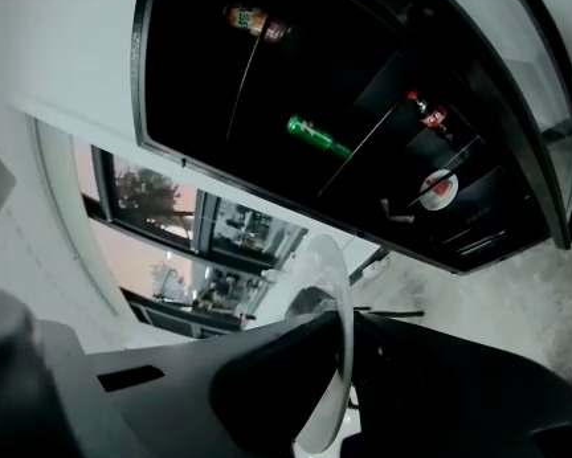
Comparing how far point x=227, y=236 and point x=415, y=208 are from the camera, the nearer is point x=415, y=208.
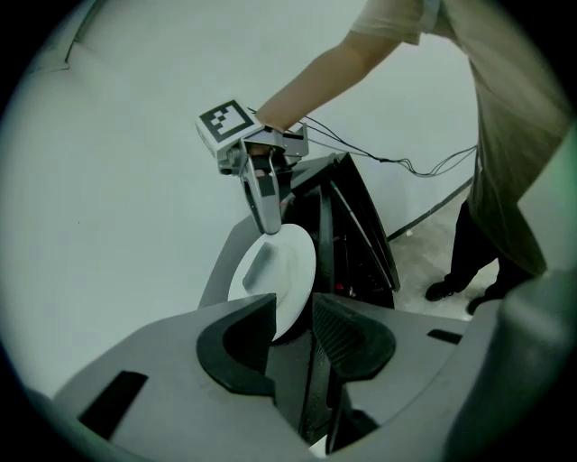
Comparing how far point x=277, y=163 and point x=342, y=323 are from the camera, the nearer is point x=342, y=323.
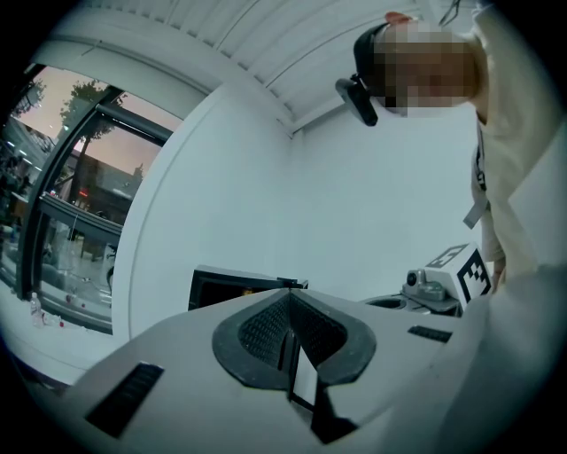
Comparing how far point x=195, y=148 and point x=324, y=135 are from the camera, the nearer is point x=195, y=148.
